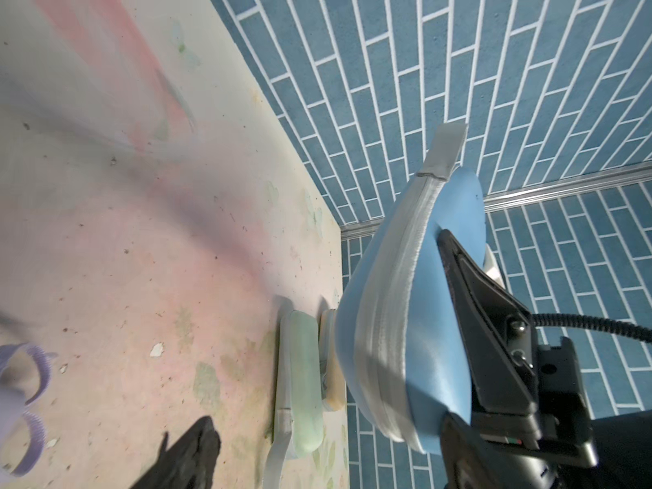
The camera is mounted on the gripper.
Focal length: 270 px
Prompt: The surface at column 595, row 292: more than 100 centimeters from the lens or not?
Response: no

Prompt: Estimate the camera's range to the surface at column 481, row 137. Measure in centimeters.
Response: 58.0 centimeters

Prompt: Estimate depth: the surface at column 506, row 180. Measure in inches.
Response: 27.4 inches

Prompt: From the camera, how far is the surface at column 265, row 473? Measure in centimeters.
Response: 29.8 centimeters

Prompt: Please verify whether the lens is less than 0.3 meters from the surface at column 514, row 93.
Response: no

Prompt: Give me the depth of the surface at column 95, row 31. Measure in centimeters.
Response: 21.0 centimeters

